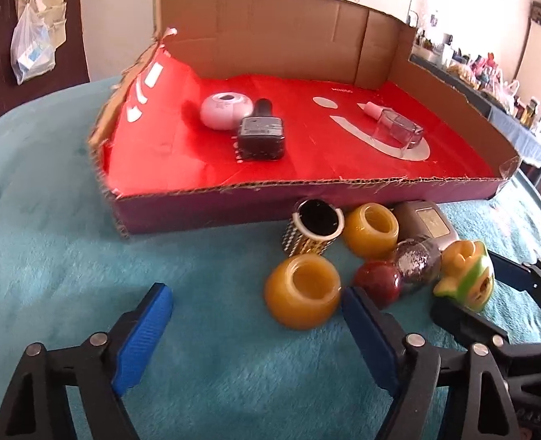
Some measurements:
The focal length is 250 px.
As for point [191, 302] and point [250, 175], the farther away is point [250, 175].
Subtracting the depth of point [281, 196] from that of point [176, 10] gives 9.0 centimeters.
Point [162, 288] sits 10.0 centimeters from the camera.
In camera coordinates, point [239, 161] has a depth of 18.2 centimeters.
The distance from the camera to point [55, 303] comes out to 9.4 centimeters.
